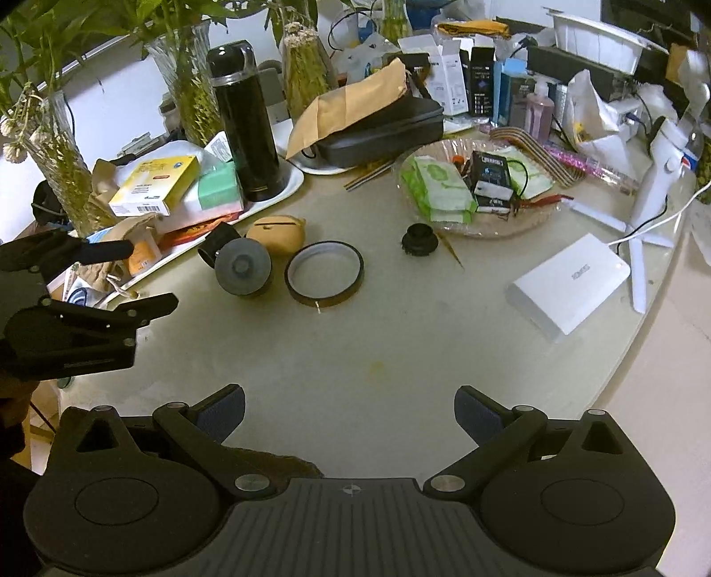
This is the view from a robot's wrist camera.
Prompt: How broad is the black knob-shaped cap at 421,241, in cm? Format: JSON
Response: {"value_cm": 4.0}

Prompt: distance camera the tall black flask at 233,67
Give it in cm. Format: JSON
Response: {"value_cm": 30.5}

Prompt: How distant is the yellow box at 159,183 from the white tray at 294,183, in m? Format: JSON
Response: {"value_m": 0.199}

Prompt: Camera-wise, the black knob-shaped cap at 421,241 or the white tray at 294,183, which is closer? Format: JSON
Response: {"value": "black knob-shaped cap"}

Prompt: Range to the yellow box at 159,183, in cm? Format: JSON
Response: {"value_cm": 37.1}

